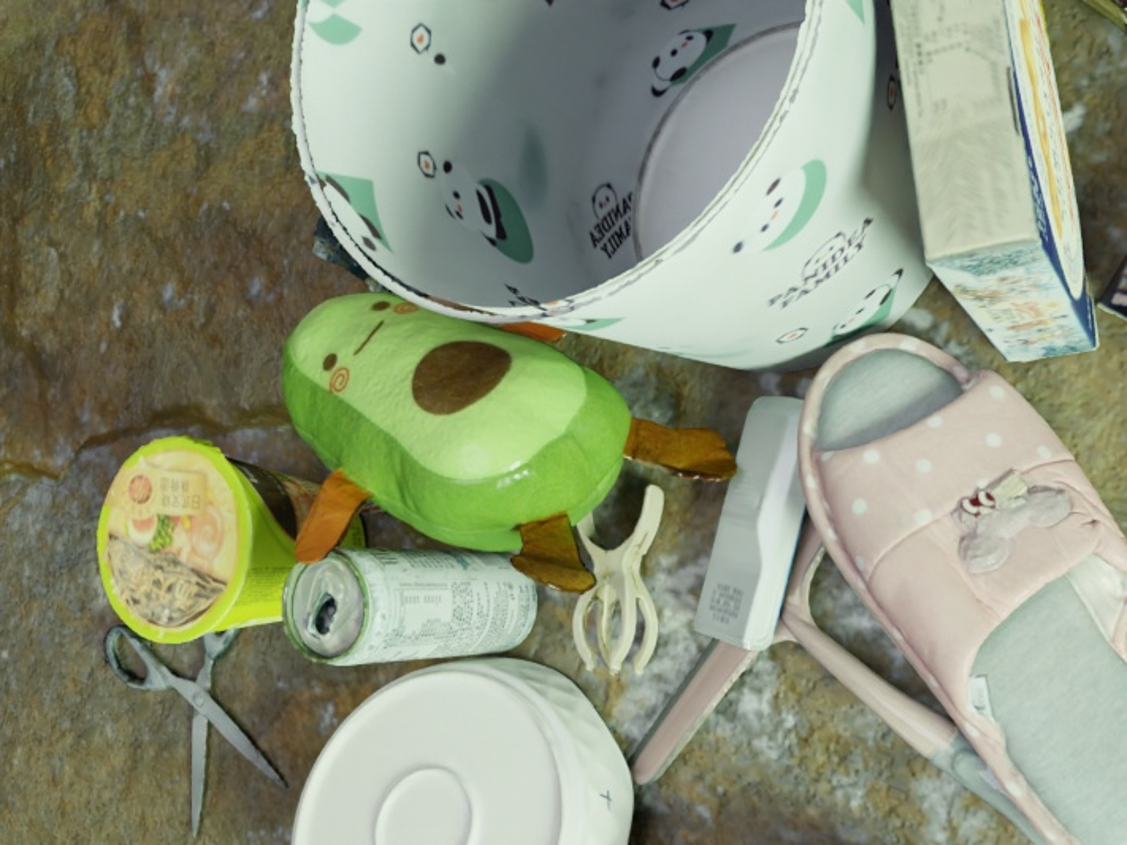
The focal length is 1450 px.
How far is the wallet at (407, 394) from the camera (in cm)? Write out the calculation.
Edges: (409, 302), (409, 521)
Physical size ≈ 12.6 cm
Size in pixels = 521 - 302 = 219 px
Depth = focal length · physical size / size in pixels = 1450 · 12.6 / 219 = 83.4 cm
